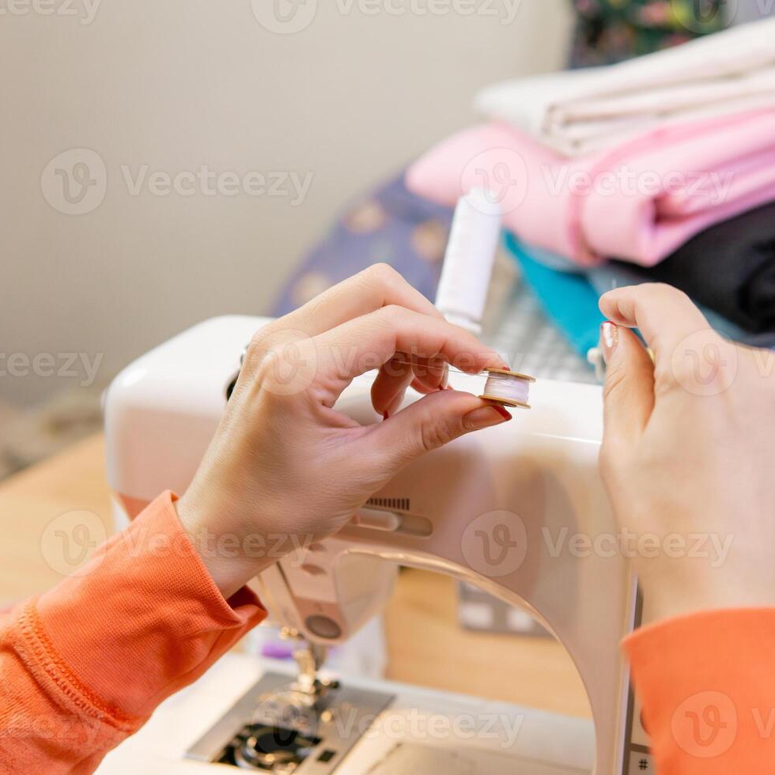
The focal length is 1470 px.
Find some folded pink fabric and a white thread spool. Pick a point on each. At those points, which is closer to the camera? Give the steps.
Folded pink fabric: at (672, 173), depth ≈ 84.9 cm
White thread spool: at (469, 259), depth ≈ 69.0 cm
Depths: 69.0 < 84.9
Closer to the camera: white thread spool
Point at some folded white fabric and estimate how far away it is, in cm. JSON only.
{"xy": [671, 83], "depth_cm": 91.7}
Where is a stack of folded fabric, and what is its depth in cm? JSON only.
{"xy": [722, 193], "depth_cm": 86.6}
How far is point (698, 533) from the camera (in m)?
0.553
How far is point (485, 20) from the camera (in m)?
1.117
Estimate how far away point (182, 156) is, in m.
1.096
